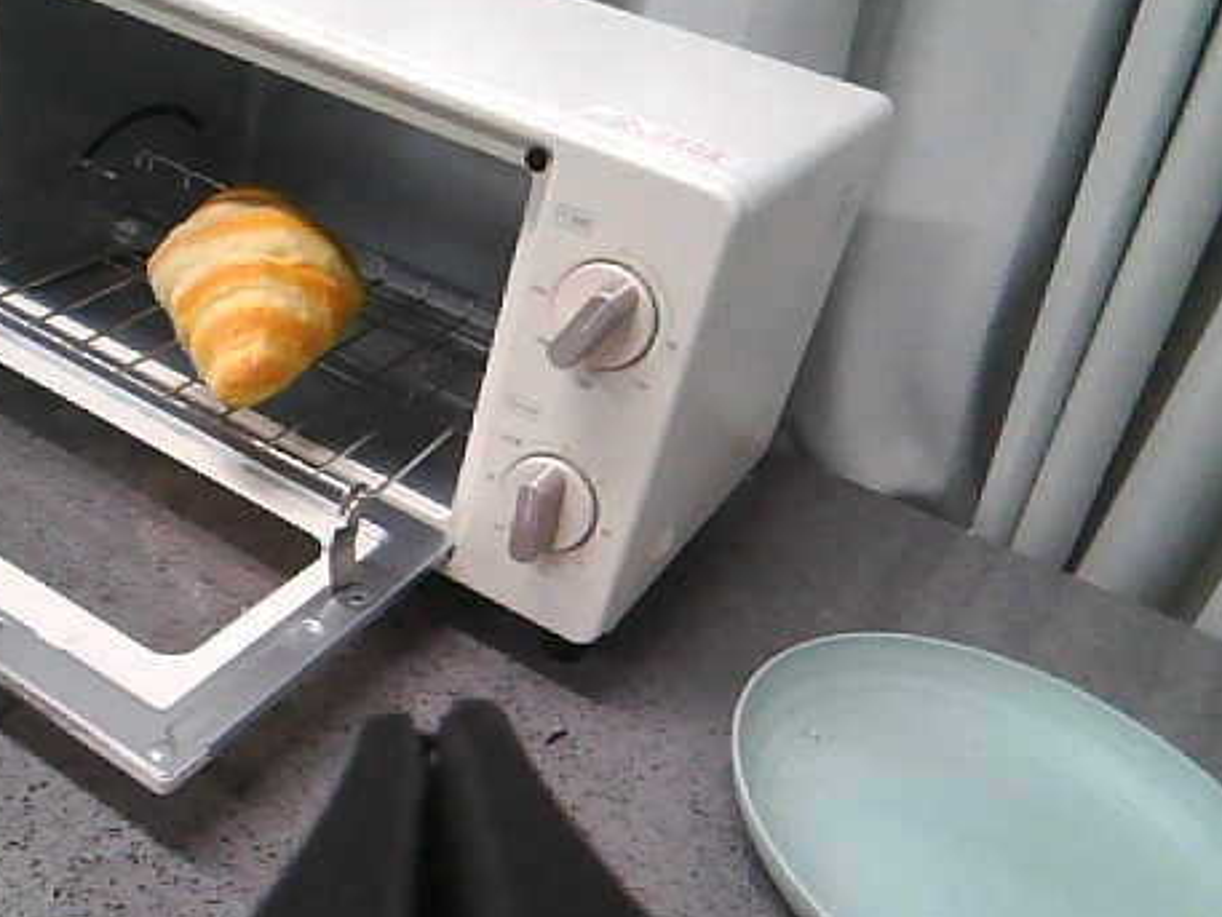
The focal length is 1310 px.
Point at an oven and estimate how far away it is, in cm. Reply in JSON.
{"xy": [594, 204], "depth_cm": 41.4}
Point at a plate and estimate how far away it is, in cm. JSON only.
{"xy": [1014, 864], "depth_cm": 46.0}
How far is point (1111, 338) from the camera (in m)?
0.61
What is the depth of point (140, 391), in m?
0.55
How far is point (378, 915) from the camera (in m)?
0.08
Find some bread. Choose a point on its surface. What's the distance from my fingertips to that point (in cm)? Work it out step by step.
Where the fingertips would meet: at (448, 806), depth ~ 11.7 cm
Bread: at (260, 292), depth ~ 48.9 cm
Ahead = object depth - fingertip depth = 48.9 - 11.7 = 37.2 cm
Right of the fingertips ~ -6.8 cm
Down from the fingertips ~ -9.1 cm
Straight-line distance = sqrt(ahead**2 + right**2 + down**2) = sqrt(37.2**2 + (-6.8)**2 + (-9.1)**2) = 38.9 cm
